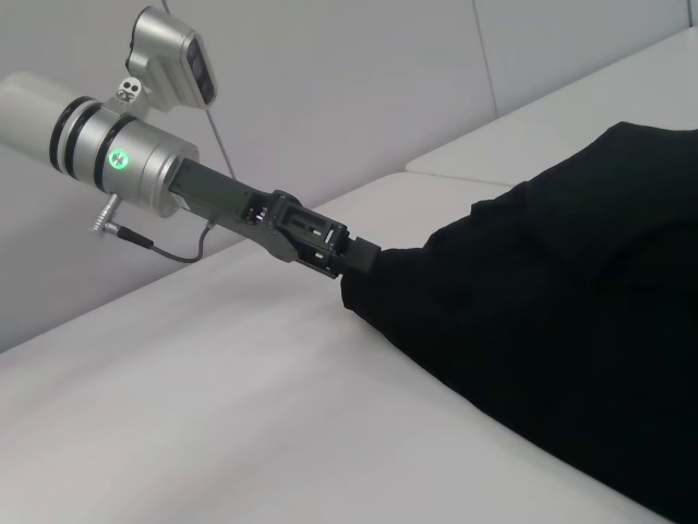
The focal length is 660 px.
Prompt: Could you estimate how far the point at (345, 319) is from the camera? Reply in plain English.
Response: Maybe 0.511 m.

Prompt: Which is closest to the camera between the point at (587, 463) and the pale panelled wall at (360, 76)? Reply in plain English.
Response: The point at (587, 463) is closer to the camera.

Prompt: Compare the depth of the point at (274, 286) and the point at (307, 84). Which is farther? Reply in plain English.
Response: The farther one is the point at (307, 84).

Prompt: depth check: the point at (408, 496) vs the point at (361, 270), which is farther
Reply in plain English.
Response: The point at (361, 270) is further.

Prompt: How far back from the lens is the point at (437, 430)? Reply in plain English.
Response: That's 0.353 m.

